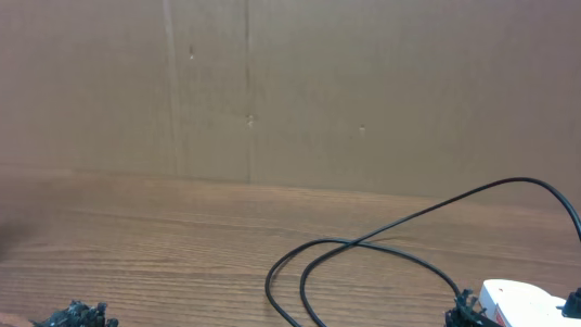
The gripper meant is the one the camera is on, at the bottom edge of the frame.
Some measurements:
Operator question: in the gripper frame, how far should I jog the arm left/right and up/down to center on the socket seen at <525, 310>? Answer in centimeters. right by 20.1, down by 13.2
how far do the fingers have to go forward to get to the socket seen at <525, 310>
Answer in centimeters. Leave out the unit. 14.8
